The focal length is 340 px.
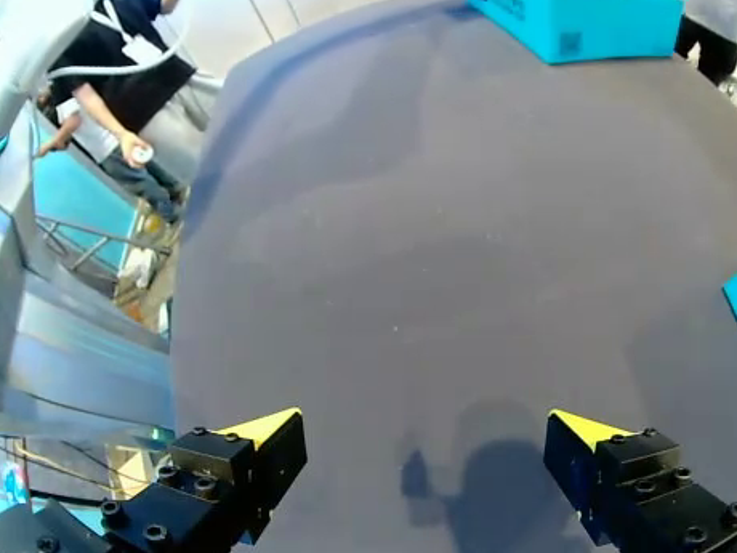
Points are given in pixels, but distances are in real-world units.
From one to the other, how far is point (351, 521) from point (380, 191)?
0.344 m

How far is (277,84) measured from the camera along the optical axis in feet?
2.039

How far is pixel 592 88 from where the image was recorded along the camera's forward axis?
1.156 ft

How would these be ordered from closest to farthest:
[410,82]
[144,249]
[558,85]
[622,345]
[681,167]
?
1. [622,345]
2. [681,167]
3. [558,85]
4. [410,82]
5. [144,249]

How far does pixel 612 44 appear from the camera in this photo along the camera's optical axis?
1.125 feet

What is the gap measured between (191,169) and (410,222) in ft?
3.438

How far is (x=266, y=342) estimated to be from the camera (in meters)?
0.350

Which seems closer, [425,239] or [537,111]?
[425,239]

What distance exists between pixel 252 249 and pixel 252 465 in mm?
367

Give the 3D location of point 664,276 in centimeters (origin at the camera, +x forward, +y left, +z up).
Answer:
(22.9, -27.6, 0.4)

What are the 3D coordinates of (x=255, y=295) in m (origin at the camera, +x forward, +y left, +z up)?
(0.382, 0.134, -0.021)

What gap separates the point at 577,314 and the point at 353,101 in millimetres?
444

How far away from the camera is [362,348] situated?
30.8cm

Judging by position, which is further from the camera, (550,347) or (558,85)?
(558,85)

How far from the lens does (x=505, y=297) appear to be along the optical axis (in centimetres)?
28.1

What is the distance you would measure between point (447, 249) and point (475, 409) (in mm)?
153

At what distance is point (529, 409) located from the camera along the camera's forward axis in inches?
9.21

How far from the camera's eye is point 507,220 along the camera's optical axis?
1.022ft

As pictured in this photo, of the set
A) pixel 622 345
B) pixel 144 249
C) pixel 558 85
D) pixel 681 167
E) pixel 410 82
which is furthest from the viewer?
pixel 144 249

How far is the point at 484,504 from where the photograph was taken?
0.702 feet

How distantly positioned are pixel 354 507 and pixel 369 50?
72.3 centimetres

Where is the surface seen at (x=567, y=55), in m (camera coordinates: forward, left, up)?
(0.377, -0.291, 0.358)

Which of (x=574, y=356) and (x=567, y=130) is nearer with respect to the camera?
(x=574, y=356)
